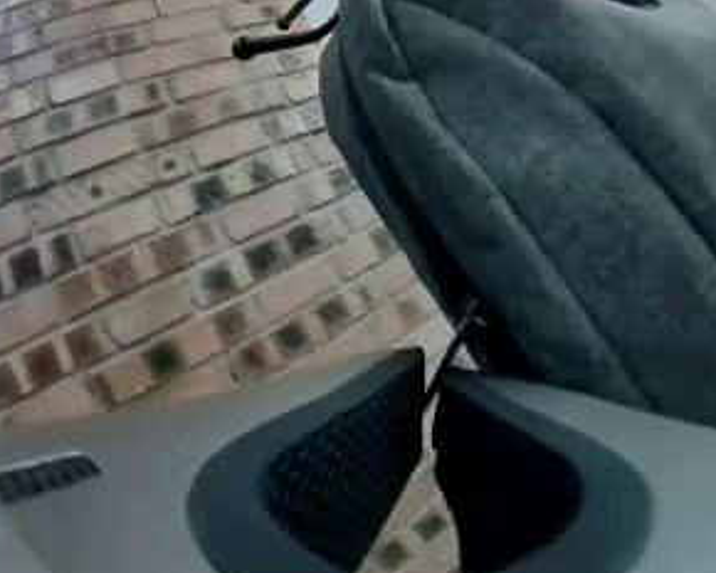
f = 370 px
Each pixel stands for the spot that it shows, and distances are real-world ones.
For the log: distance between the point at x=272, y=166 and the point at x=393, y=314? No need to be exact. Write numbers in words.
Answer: Thirty centimetres.
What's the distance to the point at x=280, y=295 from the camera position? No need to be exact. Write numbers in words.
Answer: Fifty-five centimetres.
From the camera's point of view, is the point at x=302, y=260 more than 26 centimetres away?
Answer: Yes.
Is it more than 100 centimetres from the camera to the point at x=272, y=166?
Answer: No.
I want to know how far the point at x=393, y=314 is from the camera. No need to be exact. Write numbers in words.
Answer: Fifty-nine centimetres.
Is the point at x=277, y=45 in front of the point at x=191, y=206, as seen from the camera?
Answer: Yes.
